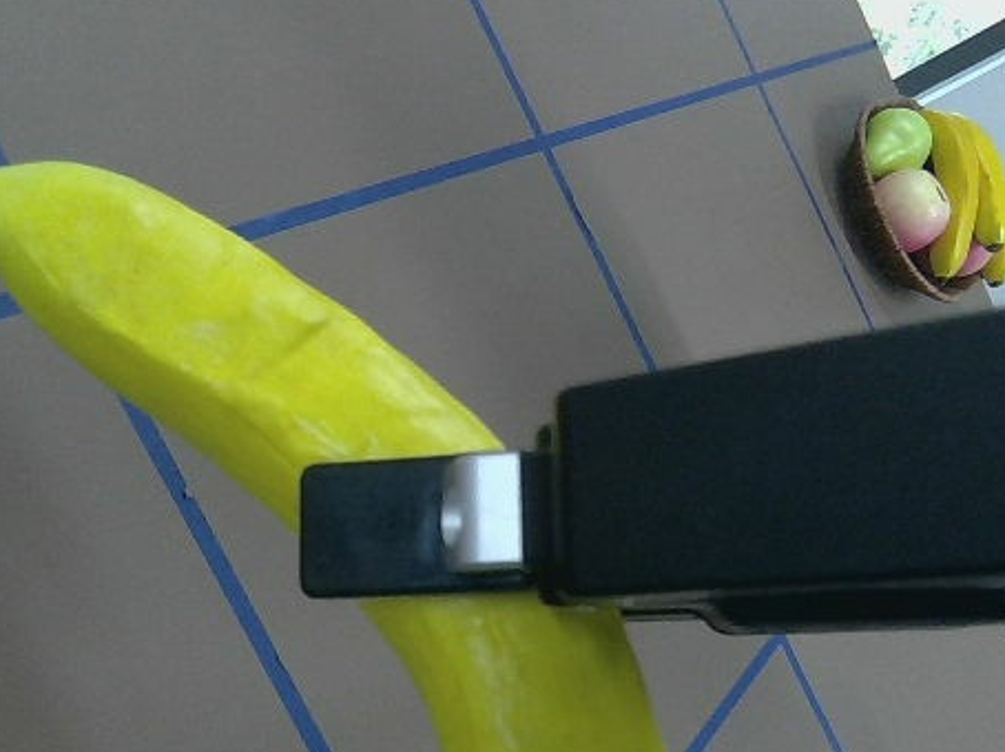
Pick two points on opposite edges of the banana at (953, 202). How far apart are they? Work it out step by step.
True size ≈ 17.2 cm
Endpoints: (951, 115), (956, 274)
Size in pixels = √((956 - 951)² + (274 - 115)²) = 159 px
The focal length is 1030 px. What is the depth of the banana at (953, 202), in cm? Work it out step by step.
Depth = focal length × true size / size in pixels = 1030 × 17.2 / 159 = 111.4 cm
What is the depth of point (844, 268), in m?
1.030
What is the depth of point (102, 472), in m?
0.434
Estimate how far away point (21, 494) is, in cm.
40.8
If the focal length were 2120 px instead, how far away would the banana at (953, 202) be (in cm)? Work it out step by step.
Depth = focal length × true size / size in pixels = 2120 × 17.2 / 159 = 229.3 cm
